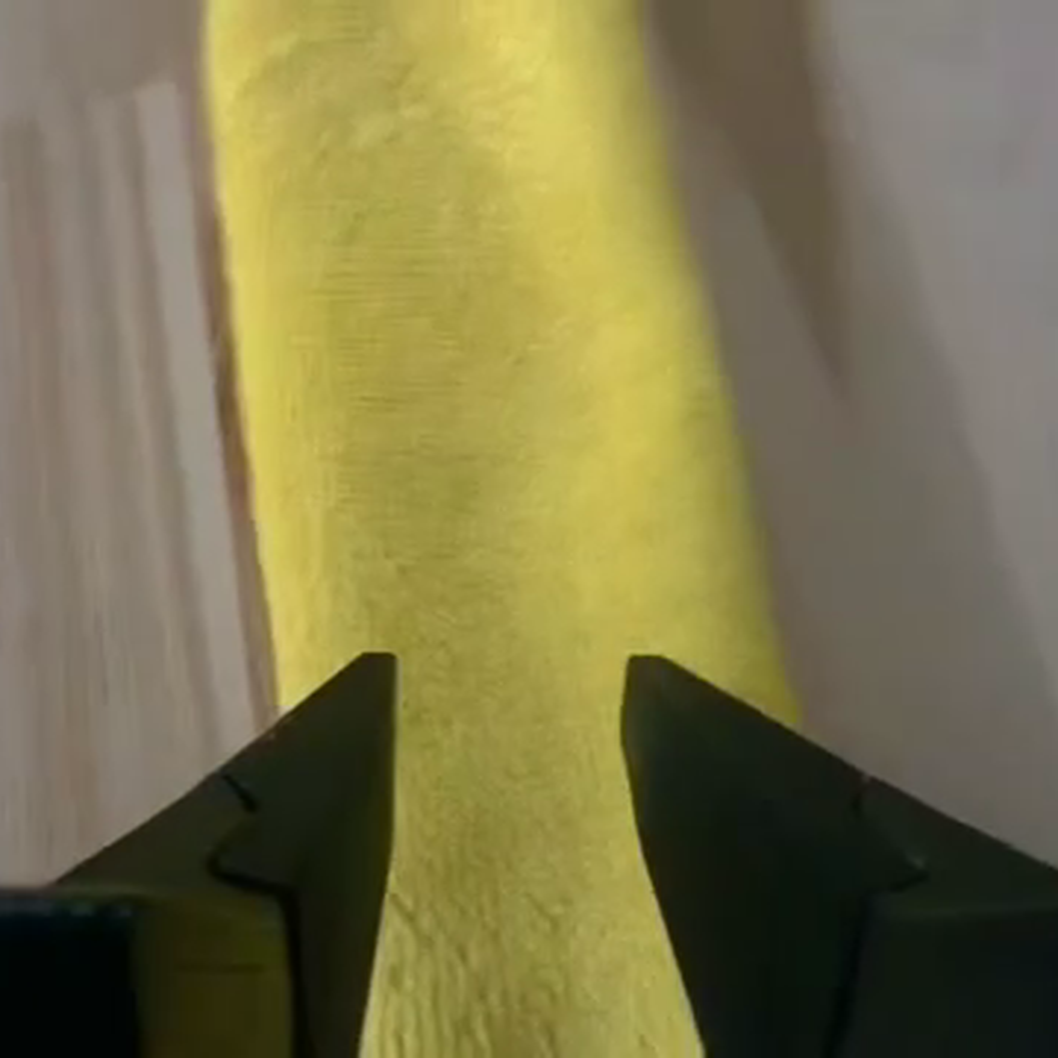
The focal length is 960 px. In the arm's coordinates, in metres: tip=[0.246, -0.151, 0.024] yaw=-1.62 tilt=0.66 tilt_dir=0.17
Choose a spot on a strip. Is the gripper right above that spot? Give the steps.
Strip: at (492, 442)
Spot straight below the gripper: (549, 734)
Gap right in the image ~ -0.008 m
Gap up in the image ~ 0.048 m
Image right, in the arm's axes = (cos(yaw), sin(yaw)) = (cos(-1.62), sin(-1.62)) = (-0.049, -0.999)
Image up, in the arm's axes = (-sin(yaw), cos(yaw)) = (0.999, -0.049)
Move = gap right * image right + gap up * image up = -0.008 * (-0.049, -0.999) + 0.048 * (0.999, -0.049) = (0.048, 0.006) m
Target = tip + move = (0.246, -0.151) + (0.048, 0.006) = (0.294, -0.145) m
Length of the move = sqrt(0.048**2 + 0.006**2) = 0.048 m
Lined up (within 0.02 m)? 0.048 >= 0.02, so no
